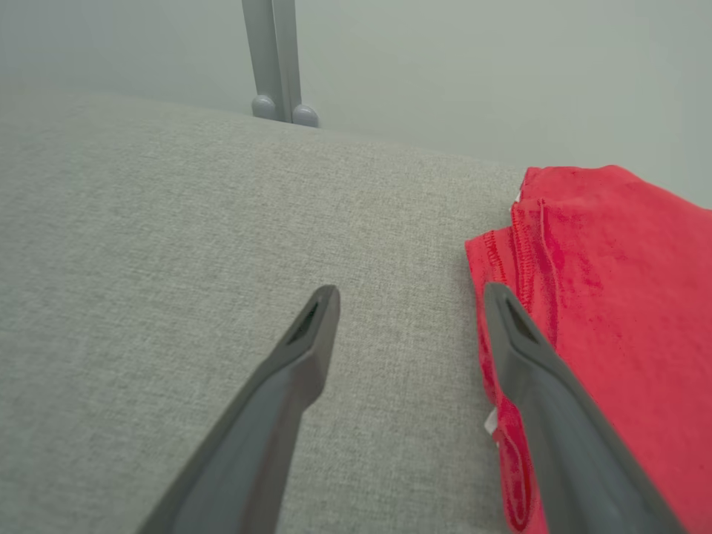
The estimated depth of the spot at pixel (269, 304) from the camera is 18 centimeters.
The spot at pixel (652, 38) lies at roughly 42 centimeters from the camera.
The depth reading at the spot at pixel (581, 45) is 44 centimeters.
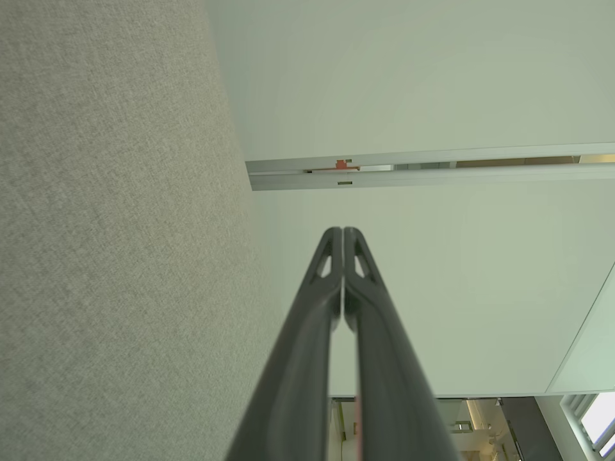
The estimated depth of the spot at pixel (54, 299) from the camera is 16 centimeters.
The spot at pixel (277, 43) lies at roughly 61 centimeters from the camera.
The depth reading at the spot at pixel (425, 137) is 67 centimeters.
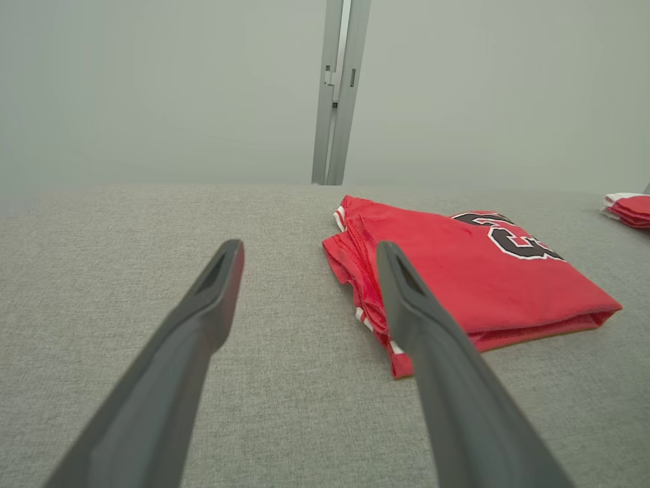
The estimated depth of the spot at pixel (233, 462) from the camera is 18 centimeters.
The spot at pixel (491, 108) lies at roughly 80 centimeters from the camera.
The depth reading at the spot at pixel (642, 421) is 23 centimeters.
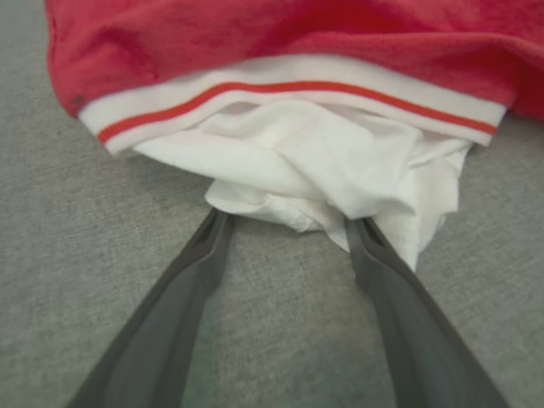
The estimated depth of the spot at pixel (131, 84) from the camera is 9 centimeters.
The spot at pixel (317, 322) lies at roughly 8 centimeters from the camera.
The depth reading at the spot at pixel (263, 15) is 9 centimeters.
